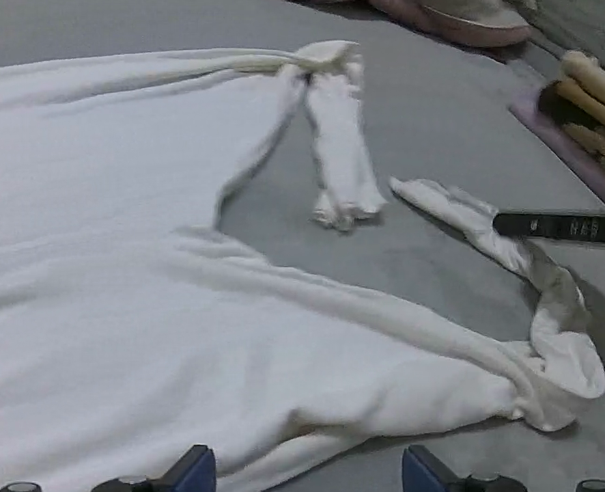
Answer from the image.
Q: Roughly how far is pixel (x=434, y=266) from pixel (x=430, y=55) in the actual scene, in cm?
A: 43.8 centimetres.
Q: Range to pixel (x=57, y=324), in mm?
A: 178 millimetres.
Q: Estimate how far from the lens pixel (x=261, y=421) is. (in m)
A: 0.183 metres.
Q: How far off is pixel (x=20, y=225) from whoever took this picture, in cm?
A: 20.6 centimetres.
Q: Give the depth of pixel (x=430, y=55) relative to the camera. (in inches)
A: 24.9 inches.
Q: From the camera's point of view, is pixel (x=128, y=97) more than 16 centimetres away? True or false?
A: True.
